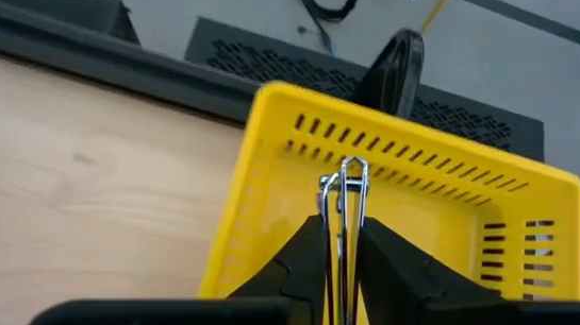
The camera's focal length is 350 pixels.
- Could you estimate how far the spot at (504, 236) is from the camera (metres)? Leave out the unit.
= 0.168
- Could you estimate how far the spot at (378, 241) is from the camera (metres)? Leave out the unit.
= 0.083
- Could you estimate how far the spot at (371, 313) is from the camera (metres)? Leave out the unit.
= 0.083
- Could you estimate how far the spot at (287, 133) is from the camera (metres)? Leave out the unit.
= 0.149
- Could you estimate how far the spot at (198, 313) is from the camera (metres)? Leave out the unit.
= 0.035
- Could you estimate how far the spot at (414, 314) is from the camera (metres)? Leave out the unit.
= 0.059
